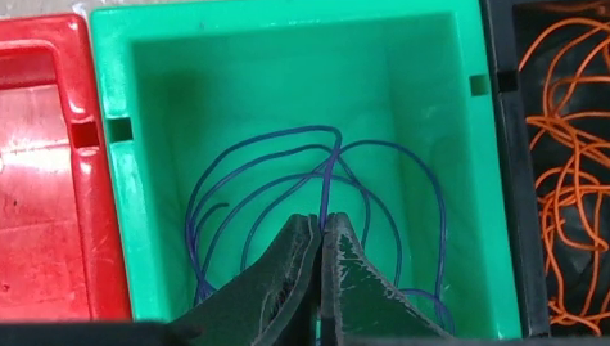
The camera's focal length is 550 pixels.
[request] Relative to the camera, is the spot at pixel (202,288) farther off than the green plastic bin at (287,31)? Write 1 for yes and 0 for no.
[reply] 1
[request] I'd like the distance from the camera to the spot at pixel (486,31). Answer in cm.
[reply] around 17.6 cm
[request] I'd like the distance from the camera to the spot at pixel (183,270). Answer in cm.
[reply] around 21.3 cm
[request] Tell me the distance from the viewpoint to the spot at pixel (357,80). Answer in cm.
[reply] around 24.3 cm
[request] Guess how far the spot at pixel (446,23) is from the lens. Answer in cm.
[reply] around 17.8 cm
